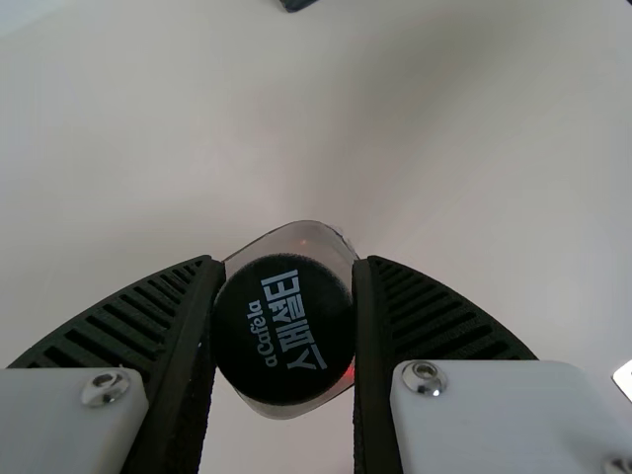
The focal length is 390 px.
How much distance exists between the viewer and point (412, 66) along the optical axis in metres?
0.361

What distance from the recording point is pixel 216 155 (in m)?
0.344

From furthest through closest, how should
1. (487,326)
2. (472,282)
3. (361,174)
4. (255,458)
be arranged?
(361,174), (472,282), (255,458), (487,326)

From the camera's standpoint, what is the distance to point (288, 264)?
10.6cm

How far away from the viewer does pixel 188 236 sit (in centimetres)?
32.8

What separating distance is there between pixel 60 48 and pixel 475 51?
40.0 centimetres

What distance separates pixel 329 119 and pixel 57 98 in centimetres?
25.7

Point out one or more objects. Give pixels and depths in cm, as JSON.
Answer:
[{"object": "coffee bottle", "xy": [284, 331], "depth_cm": 10.4}]

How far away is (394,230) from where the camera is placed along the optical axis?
12.83 inches

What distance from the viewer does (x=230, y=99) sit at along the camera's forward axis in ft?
1.170

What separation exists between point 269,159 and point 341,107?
0.082m

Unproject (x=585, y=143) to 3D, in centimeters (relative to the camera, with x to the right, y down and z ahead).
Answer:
(24.0, -7.8, 34.0)

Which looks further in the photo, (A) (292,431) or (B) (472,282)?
(B) (472,282)

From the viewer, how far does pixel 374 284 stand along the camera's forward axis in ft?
0.352

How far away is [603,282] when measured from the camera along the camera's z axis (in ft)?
1.028

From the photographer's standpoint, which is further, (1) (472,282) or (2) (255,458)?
(1) (472,282)

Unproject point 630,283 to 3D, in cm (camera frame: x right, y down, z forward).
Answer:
(25.8, 4.3, 31.3)

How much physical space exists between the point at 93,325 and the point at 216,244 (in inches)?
9.52
